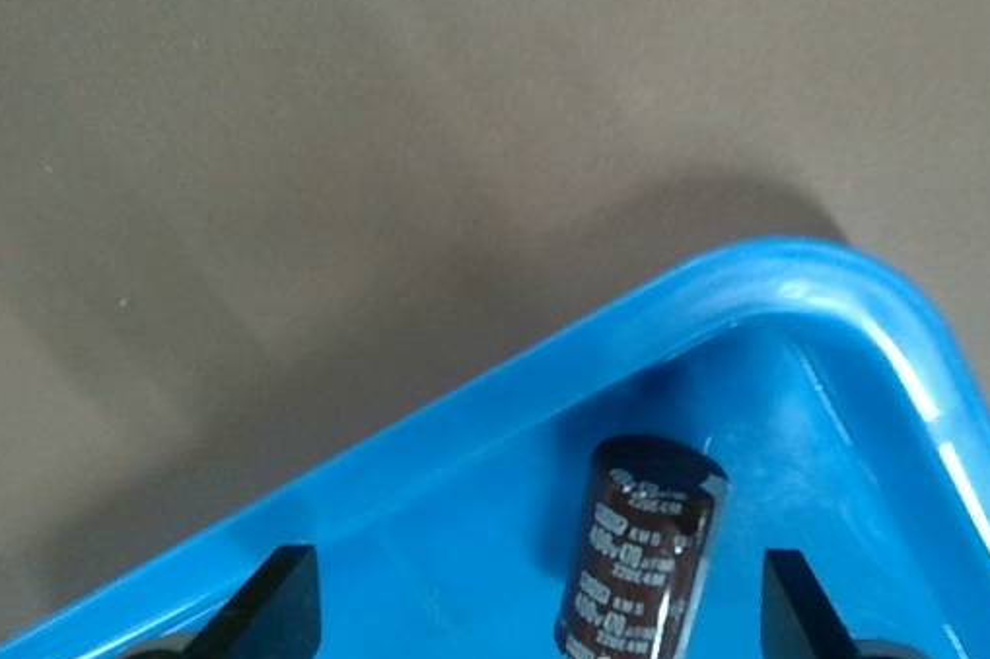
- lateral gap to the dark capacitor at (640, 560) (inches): right: 0.8
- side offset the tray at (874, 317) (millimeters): right: 63
